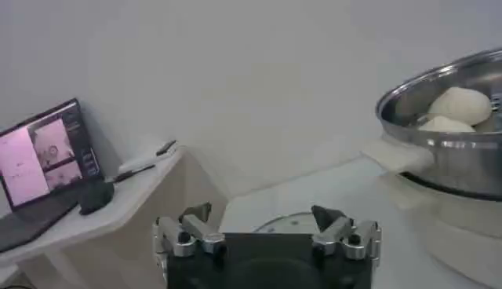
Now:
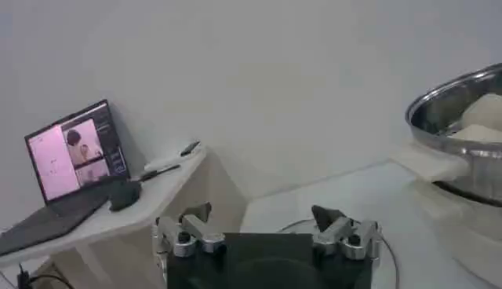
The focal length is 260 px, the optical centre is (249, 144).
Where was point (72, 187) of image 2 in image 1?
[41, 191]
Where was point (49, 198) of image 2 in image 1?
[15, 203]
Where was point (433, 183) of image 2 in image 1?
[400, 174]
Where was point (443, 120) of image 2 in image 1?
[412, 113]
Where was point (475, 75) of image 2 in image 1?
[442, 69]
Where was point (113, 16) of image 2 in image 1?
[80, 10]
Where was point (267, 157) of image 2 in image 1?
[246, 154]
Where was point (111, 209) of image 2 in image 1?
[81, 212]
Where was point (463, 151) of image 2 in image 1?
[429, 142]
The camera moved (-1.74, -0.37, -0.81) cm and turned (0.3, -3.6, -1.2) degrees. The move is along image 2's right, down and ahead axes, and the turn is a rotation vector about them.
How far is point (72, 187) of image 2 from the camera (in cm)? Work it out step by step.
Same point in image 1: (41, 191)
Lens distortion: small
Without the rotation = (41, 191) rotated by (-0.3, 3.6, 1.2) degrees = (65, 186)
Shift in x = 65 - 72 = -7 px, too small to triangulate
Depth by eye ≈ 85.9 cm
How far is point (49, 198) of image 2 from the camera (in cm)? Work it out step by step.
Same point in image 1: (15, 203)
Lens distortion: small
Without the rotation = (15, 203) rotated by (-0.3, 3.6, 1.2) degrees = (42, 197)
Shift in x = 42 - 49 = -7 px, too small to triangulate
Depth by eye ≈ 89.4 cm
